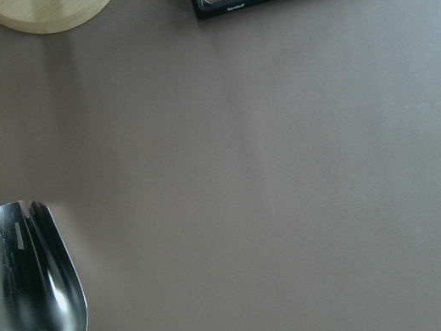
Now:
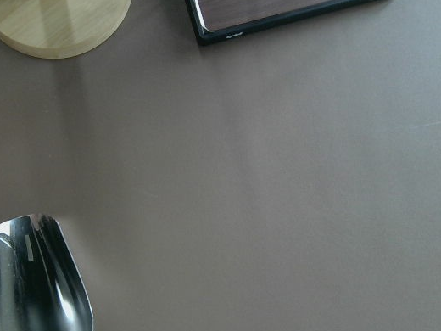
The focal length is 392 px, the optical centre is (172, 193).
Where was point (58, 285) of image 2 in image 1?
[50, 274]
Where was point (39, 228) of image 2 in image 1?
[29, 215]
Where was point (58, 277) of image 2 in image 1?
[51, 266]
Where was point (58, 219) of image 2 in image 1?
[50, 205]
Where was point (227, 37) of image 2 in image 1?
[228, 9]
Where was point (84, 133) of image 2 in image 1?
[76, 114]
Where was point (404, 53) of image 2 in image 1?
[416, 27]
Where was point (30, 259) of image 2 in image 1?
[21, 247]
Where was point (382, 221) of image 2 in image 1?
[390, 204]
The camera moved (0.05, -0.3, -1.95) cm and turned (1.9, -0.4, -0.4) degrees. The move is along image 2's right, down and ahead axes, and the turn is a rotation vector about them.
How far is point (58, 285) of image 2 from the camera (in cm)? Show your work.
Match in image 1: (50, 274)
Lens distortion: small
Without the rotation = (50, 274) rotated by (-1.9, 0.4, 0.4) degrees = (51, 287)
Shift in x = 51 - 58 = -7 px, too small to triangulate
Estimated depth ≈ 33.3 cm
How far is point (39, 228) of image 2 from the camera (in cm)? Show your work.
Match in image 1: (29, 215)
Lens distortion: small
Without the rotation = (29, 215) rotated by (-1.9, 0.4, 0.4) degrees = (32, 227)
Shift in x = 32 - 39 = -7 px, too small to triangulate
Estimated depth ≈ 34.6 cm
